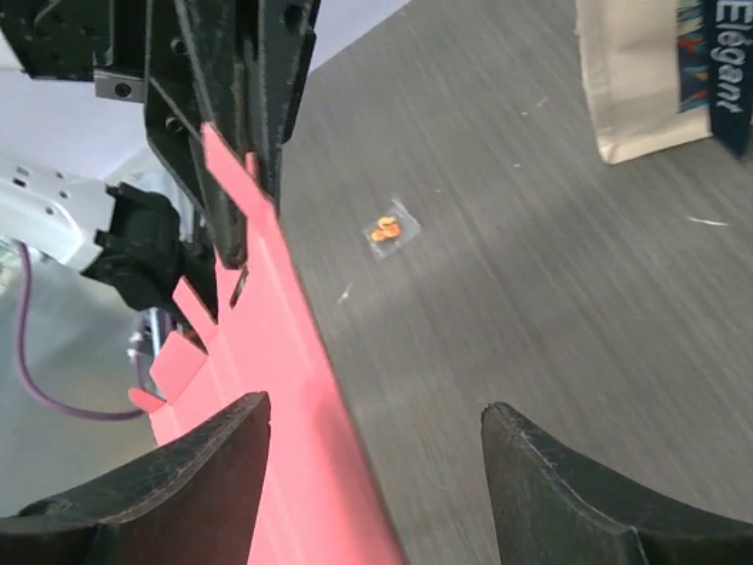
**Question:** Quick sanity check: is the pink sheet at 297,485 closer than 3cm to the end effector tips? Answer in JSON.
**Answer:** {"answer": false}

